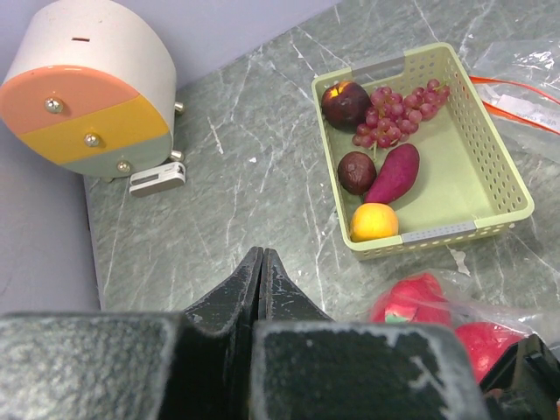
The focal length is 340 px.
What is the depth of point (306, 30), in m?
0.712
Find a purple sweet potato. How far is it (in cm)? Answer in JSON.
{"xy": [397, 175], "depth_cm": 47.0}
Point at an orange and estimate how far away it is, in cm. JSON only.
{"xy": [374, 220], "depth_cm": 43.4}
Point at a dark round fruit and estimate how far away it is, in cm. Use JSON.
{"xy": [356, 171], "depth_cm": 48.4}
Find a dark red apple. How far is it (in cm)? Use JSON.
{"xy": [345, 102], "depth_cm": 50.2}
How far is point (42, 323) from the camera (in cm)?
3.5
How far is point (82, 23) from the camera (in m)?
0.482
